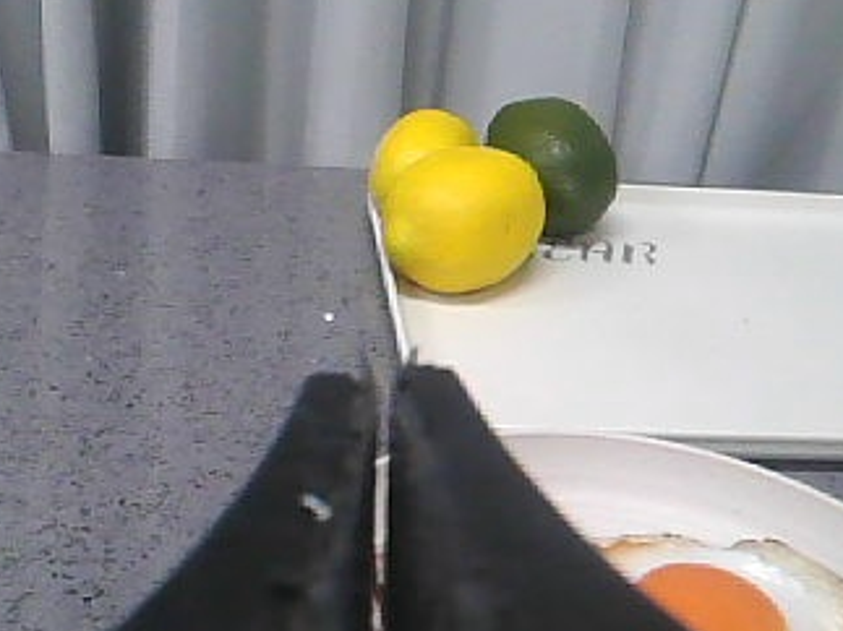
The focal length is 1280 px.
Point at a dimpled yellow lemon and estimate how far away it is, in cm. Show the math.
Pixel: (465, 207)
Opposite edges: (384, 219), (544, 219)
Size in pixels = 544 - 384 = 160 px
Real size ~ 7.2 cm
Depth = focal length * real size / size in pixels = 1280 * 7.2 / 160 = 57.6 cm
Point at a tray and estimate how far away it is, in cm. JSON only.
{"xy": [750, 324], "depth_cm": 56.5}
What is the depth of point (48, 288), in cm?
56.0
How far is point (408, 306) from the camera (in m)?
0.556
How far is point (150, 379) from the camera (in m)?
0.488
